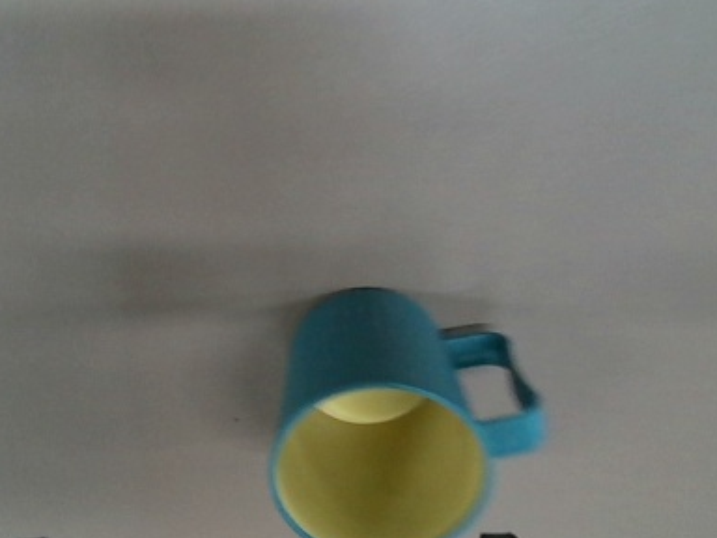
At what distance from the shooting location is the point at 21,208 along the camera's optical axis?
31.9 centimetres

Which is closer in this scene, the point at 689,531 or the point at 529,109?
the point at 529,109

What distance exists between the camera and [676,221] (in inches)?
13.20

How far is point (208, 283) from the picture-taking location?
336 millimetres

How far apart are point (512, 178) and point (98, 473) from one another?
0.257 metres

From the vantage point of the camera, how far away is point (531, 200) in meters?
0.329

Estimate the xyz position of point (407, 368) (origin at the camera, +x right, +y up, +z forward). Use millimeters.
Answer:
(18, -37, 265)

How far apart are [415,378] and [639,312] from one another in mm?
146

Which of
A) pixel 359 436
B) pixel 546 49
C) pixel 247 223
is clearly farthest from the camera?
pixel 359 436

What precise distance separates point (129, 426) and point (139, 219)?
112 mm

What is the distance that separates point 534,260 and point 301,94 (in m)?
0.131

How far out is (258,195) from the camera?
0.322m

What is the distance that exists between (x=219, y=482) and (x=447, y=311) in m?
0.151

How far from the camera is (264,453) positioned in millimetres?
372

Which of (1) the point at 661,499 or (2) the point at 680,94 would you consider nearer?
(2) the point at 680,94

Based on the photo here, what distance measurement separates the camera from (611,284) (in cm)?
34.5

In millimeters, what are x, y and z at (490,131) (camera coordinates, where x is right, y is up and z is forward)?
(56, 59, 317)

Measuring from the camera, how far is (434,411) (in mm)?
337

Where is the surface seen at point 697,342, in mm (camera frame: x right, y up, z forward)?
(163, -36, 358)

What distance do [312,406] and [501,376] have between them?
13.7cm

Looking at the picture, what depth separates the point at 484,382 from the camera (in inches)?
14.22

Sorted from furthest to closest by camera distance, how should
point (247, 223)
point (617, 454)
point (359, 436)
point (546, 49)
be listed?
point (617, 454) > point (359, 436) > point (247, 223) > point (546, 49)

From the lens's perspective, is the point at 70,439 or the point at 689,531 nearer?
the point at 70,439
